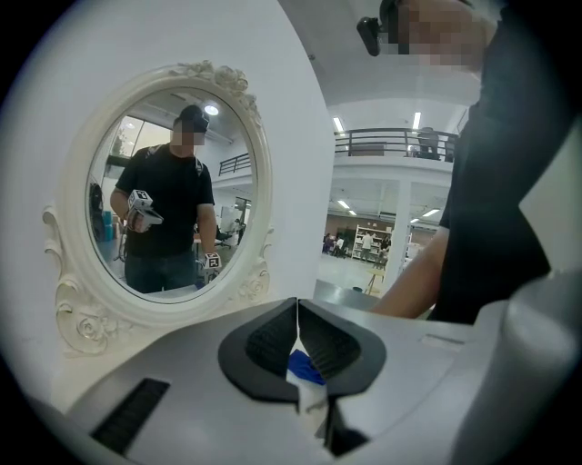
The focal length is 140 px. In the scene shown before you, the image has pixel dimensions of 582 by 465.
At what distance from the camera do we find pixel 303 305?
9.4cm

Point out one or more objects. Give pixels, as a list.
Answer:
- mirror (165, 195)

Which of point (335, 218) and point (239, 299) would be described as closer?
point (239, 299)

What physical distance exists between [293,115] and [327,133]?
0.559 metres

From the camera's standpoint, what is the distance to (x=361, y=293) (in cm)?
260.3

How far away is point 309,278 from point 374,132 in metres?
3.561

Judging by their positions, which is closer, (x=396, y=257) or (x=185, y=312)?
(x=185, y=312)

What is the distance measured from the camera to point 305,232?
82.9cm

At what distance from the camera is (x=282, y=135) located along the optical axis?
0.485 m

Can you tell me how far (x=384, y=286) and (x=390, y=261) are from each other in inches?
20.93

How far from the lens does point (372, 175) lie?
2.471 meters

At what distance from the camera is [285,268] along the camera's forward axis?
69.1 cm

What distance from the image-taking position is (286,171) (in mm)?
558

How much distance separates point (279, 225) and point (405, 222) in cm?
268.8

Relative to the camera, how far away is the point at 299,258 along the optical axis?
815 mm

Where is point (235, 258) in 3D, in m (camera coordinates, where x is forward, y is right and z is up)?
(0.445, -0.199, -0.089)

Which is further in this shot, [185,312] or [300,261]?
[300,261]

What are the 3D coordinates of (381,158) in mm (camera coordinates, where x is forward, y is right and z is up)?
(2282, 1761, 1487)
